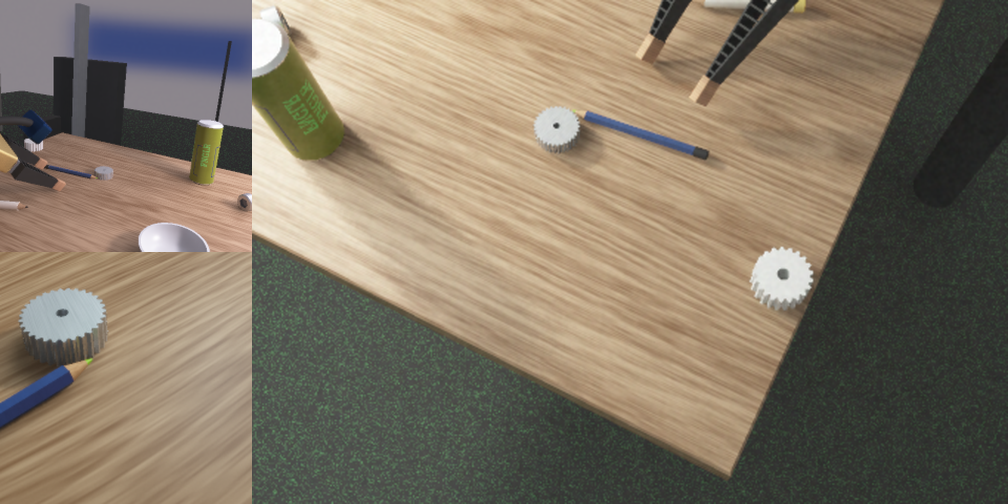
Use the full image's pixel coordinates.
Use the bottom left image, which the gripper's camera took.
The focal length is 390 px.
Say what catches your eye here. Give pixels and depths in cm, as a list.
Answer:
- gear (67, 332): 16.5 cm

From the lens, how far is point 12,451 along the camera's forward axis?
0.140 meters

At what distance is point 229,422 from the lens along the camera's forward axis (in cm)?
15.1

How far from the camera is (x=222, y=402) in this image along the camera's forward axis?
6.22 inches

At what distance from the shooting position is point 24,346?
0.594ft

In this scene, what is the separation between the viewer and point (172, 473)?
0.136 m

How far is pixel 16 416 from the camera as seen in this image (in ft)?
0.478

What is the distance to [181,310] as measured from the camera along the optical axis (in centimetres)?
19.9

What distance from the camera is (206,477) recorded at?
0.135m
